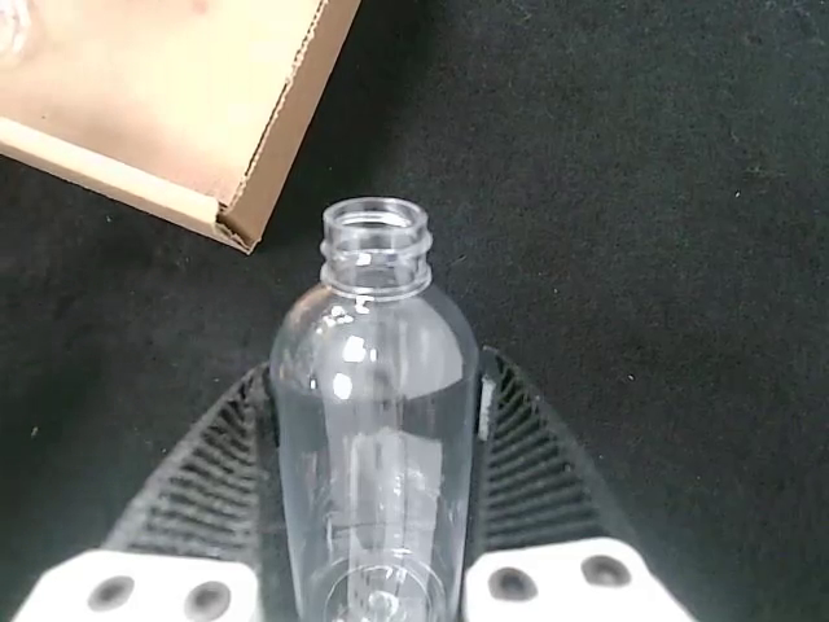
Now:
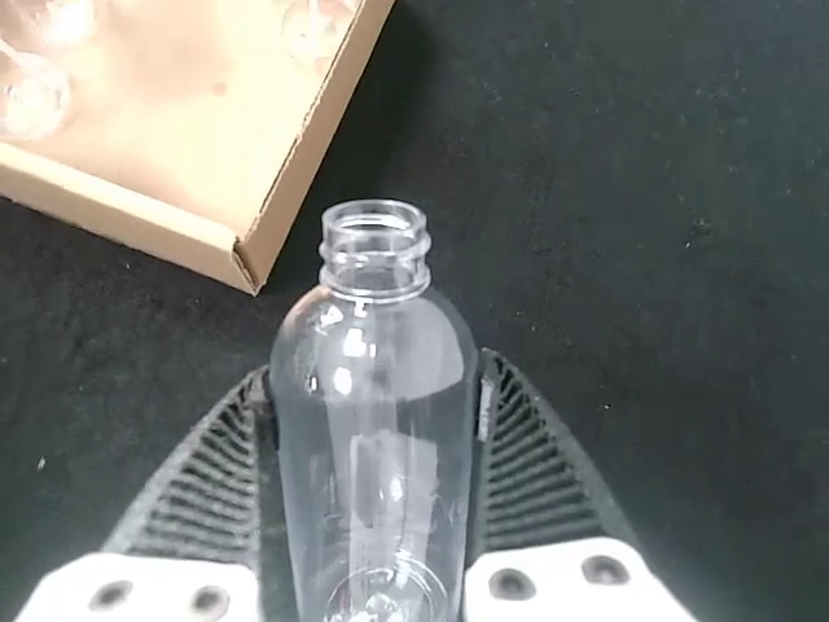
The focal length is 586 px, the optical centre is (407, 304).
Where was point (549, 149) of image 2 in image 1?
[586, 78]
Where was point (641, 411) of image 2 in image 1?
[669, 382]
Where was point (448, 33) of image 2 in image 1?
out of view
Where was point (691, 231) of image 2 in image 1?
[743, 178]
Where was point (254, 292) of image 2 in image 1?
[248, 250]
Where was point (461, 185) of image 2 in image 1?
[482, 123]
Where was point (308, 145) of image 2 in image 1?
[301, 87]
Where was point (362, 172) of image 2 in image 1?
[367, 108]
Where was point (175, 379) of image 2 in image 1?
[168, 344]
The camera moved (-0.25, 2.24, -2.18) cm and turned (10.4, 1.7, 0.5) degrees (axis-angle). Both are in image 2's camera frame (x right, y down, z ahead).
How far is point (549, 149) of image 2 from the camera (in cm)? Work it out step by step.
Same point in image 1: (586, 78)
Lens distortion: small
With the camera's turn undone = (586, 78) rotated by (-10.4, -1.7, -0.5) degrees = (557, 193)
Shift in y = 193 − 149 = 44 px
Pixels from centre = 193 − 304 = -111 px
Depth = (focal length × move down − pixels from centre × move ahead) / shift = (586 × 2.24 − (-111) × (-2.18)) / 44 = (1312.64 − 241.98) / 44 = 1070.66 / 44 = 24.3 cm
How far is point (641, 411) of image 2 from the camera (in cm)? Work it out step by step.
Same point in image 1: (669, 382)
Lens distortion: small
With the camera's turn undone = (669, 382) rotated by (-10.4, -1.7, -0.5) degrees = (660, 490)
Shift in y = 490 − 411 = 79 px
Pixels from centre = 490 − 304 = 186 px
Depth = (focal length × move down − pixels from centre × move ahead) / shift = (586 × 2.24 − 186 × (-2.18)) / 79 = (1312.64 − (-405.48)) / 79 = 1718.12 / 79 = 21.7 cm
